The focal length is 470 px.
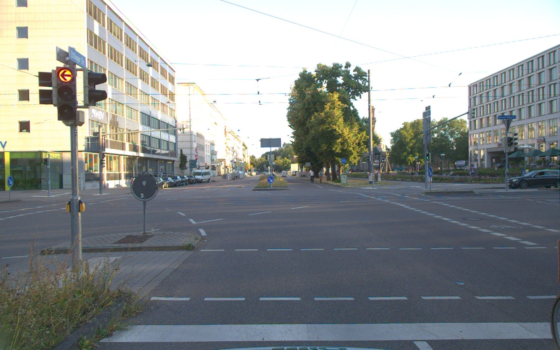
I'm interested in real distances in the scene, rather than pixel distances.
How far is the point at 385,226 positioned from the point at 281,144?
32801 millimetres

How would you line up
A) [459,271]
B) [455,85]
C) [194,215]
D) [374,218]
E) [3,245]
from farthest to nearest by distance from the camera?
[455,85]
[194,215]
[374,218]
[3,245]
[459,271]

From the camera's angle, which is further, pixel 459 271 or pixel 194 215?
pixel 194 215

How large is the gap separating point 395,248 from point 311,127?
2142 inches

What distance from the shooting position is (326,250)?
384 inches

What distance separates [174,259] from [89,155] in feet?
166

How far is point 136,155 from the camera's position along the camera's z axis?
70.2 metres

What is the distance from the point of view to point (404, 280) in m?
6.90

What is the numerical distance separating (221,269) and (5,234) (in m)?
9.06

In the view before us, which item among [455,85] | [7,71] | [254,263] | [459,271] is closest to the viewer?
[459,271]

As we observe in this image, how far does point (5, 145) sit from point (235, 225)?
4379cm

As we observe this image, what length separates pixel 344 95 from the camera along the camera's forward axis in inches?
2499

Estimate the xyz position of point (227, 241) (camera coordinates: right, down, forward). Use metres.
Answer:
(-1.34, 1.53, 10.97)

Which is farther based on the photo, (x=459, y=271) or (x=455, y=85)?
(x=455, y=85)

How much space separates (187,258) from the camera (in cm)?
877

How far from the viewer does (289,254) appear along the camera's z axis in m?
9.20

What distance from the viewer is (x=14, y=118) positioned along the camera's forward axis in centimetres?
5229

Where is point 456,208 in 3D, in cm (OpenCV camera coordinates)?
(671, 136, 1835)

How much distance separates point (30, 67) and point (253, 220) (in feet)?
156

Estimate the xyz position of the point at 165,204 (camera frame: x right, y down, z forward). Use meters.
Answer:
(-6.14, 1.57, 24.34)

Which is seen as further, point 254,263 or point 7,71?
point 7,71

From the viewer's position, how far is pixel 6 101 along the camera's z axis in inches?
2055

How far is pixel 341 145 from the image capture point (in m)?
60.7
